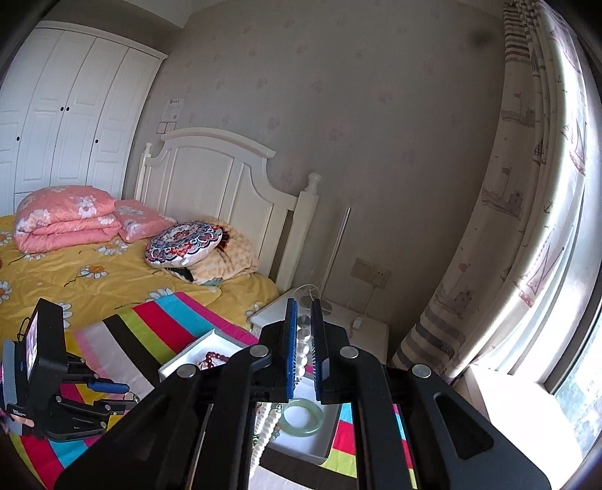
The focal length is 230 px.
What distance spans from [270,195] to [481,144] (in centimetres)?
109.1

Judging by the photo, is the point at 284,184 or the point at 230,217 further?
the point at 230,217

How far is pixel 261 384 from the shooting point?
67 mm

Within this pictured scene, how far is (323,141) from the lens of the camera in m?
1.045

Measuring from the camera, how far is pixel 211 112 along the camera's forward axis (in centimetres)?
127.4

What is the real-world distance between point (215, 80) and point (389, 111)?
3.963 feet

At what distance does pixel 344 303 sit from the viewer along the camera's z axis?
1.113 metres

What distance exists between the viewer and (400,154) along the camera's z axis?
0.928 m

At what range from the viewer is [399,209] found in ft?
3.171

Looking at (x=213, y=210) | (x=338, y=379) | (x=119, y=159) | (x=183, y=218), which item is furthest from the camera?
(x=119, y=159)

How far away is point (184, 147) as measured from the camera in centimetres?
132.0

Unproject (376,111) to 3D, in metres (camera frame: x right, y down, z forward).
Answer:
(0.353, -0.658, 0.931)

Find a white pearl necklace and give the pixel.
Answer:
(301, 360)

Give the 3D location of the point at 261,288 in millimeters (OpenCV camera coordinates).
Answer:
(-189, 181, 1040)

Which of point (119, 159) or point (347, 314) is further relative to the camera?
point (119, 159)

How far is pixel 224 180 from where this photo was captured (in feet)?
4.011

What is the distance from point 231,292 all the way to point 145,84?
225.7 centimetres

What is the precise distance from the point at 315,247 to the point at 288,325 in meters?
1.035
